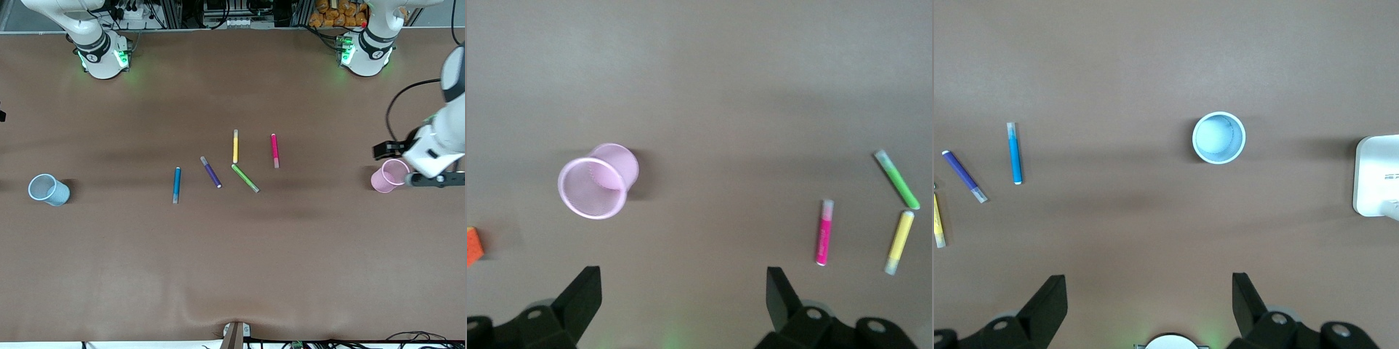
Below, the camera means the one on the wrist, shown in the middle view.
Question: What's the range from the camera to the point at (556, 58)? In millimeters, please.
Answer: 414

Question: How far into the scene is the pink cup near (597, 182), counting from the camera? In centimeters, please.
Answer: 47.1

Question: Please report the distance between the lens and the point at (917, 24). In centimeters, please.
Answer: 39.8

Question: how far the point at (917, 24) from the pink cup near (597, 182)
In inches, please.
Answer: 21.1

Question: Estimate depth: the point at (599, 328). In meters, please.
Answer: 0.598

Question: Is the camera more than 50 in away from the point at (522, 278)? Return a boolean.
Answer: False

